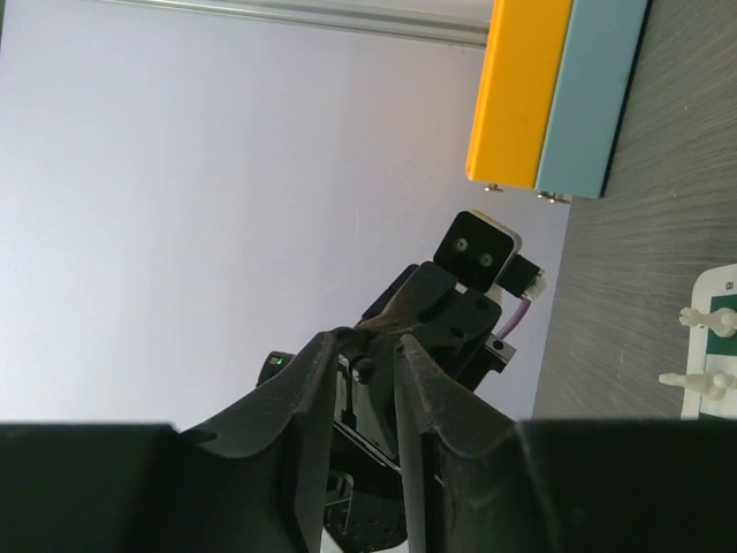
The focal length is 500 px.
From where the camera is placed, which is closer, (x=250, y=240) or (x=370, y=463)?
(x=370, y=463)

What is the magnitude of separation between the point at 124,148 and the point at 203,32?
219 millimetres

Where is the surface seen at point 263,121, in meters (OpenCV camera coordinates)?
(-0.163, -0.239, 0.774)

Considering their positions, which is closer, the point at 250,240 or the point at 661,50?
the point at 661,50

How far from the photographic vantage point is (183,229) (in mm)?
803

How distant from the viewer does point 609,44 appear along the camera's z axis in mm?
507

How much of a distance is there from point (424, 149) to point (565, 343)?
13.81 inches

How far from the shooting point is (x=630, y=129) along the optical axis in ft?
1.66

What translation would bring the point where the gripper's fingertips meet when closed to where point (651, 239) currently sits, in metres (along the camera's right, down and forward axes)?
(0.243, -0.052, 0.273)

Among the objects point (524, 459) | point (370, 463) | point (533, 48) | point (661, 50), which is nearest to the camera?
point (524, 459)

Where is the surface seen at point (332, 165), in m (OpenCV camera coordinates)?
(-0.056, -0.171, 0.770)

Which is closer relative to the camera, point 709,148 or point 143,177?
point 709,148

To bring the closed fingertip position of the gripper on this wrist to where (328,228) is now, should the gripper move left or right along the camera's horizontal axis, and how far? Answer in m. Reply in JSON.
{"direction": "left", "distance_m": 0.060}

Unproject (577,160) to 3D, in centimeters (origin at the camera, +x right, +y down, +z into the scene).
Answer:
(22.7, -12.6, 53.9)

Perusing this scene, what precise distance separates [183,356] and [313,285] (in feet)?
0.82

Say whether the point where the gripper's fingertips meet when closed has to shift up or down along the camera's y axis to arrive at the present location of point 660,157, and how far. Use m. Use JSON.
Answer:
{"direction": "up", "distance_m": 0.124}

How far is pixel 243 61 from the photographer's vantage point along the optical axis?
2.517ft

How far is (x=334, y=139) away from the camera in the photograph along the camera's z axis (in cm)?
76.6

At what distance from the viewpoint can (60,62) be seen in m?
0.80

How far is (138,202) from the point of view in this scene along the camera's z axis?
80.5cm

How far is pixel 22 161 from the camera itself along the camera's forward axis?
32.20 inches

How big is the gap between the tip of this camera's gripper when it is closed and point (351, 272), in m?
0.64

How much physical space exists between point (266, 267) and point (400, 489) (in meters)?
0.52

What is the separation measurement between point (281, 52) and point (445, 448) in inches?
31.47

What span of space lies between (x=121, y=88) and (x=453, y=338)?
77.3cm

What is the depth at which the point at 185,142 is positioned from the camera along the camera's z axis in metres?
0.79

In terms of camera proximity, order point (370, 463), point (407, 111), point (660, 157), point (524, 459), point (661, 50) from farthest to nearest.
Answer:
1. point (407, 111)
2. point (661, 50)
3. point (660, 157)
4. point (370, 463)
5. point (524, 459)
